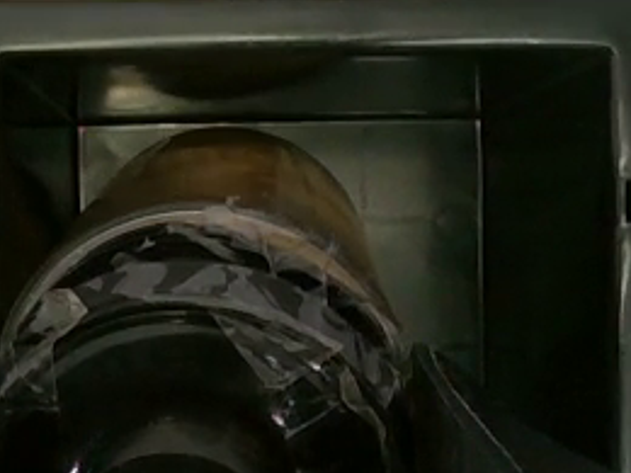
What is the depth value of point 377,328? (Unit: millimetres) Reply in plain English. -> The distance between the lens and point 377,328 is 129mm.
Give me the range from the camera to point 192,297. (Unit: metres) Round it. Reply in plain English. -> In camera coordinates, point 192,297 has a depth of 0.12m.
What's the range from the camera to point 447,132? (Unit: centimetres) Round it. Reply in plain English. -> Relative to the camera, point 447,132 sits at a depth of 23cm.
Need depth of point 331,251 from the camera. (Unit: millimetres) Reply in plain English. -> In this image, the depth of point 331,251 is roughly 138mm.
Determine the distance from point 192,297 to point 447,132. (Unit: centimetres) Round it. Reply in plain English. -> Going straight from point 192,297 to point 447,132 covers 13cm.
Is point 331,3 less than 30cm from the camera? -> yep
